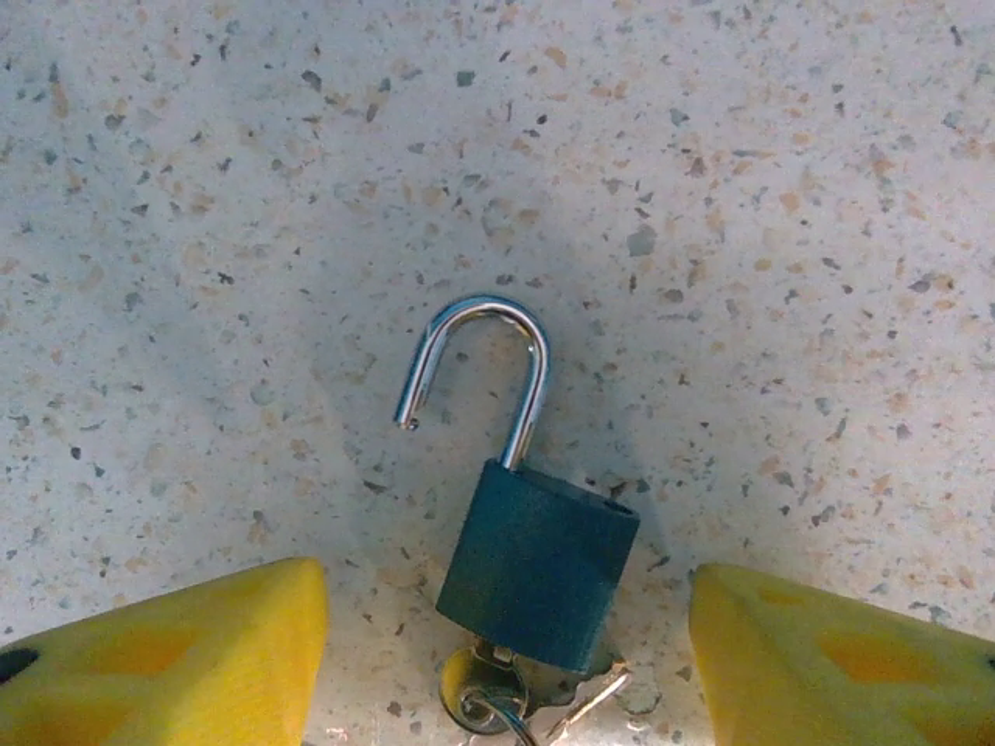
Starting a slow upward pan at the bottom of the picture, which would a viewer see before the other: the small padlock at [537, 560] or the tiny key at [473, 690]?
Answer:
the tiny key
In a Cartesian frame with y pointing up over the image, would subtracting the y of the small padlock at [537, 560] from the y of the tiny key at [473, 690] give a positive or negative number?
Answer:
negative
